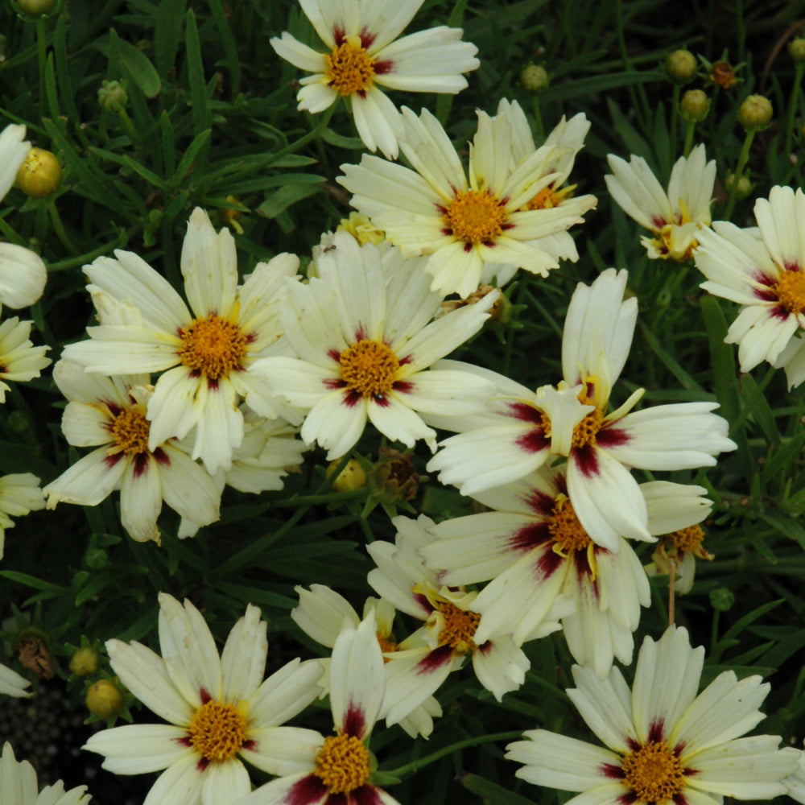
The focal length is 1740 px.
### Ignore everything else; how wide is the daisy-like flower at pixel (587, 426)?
Probably around 4.7 cm.

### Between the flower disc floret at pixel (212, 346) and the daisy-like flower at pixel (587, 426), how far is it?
Roughly 6.9 cm in a straight line.

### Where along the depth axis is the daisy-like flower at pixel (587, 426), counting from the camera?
Its depth is about 29.2 cm.

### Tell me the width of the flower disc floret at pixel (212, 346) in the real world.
That'd be about 1.2 cm.

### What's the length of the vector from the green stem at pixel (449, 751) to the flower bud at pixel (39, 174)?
They're about 13.2 cm apart.

